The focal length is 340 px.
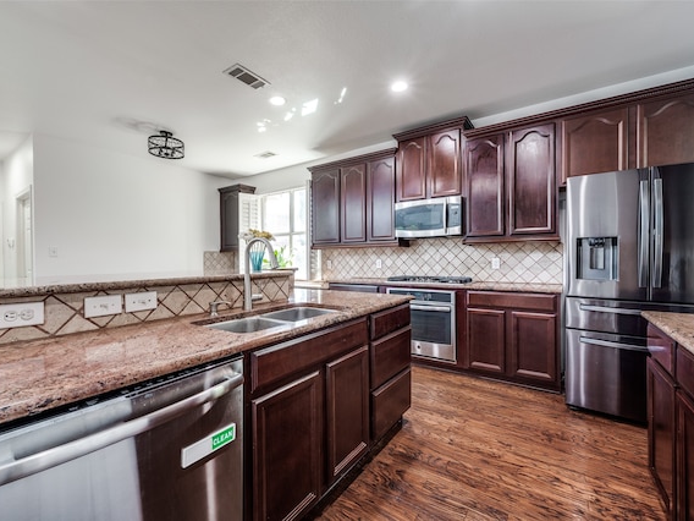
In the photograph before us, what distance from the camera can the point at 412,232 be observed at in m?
3.69

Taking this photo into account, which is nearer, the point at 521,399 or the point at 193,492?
the point at 193,492

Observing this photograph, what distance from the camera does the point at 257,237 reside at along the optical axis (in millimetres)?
1907

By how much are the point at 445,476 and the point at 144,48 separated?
331cm

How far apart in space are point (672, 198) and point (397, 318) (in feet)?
6.28

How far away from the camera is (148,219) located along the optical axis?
4914mm

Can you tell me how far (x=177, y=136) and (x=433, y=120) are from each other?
116 inches

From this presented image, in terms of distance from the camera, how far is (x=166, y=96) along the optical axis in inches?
117

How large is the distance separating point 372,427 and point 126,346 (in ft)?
4.51

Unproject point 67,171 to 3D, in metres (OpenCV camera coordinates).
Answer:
(-3.43, -1.09, 4.06)

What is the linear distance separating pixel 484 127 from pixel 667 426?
2.66m

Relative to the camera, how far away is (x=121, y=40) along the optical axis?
2.23m

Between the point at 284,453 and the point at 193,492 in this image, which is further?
the point at 284,453

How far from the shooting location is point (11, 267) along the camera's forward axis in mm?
4634

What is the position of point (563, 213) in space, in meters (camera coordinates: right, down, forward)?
(1.94, -0.42, 3.05)

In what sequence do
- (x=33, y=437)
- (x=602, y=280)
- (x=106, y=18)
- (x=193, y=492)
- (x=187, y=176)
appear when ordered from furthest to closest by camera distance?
(x=187, y=176) > (x=602, y=280) > (x=106, y=18) > (x=193, y=492) > (x=33, y=437)

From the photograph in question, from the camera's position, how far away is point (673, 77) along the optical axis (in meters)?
2.75

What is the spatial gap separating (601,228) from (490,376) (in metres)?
1.57

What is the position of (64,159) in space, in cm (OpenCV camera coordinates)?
(-345, -123, 402)

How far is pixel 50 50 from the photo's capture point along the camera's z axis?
2.31 m

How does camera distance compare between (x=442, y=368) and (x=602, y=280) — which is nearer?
(x=602, y=280)

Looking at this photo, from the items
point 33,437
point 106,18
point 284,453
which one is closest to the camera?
point 33,437

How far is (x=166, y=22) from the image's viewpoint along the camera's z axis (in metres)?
2.06
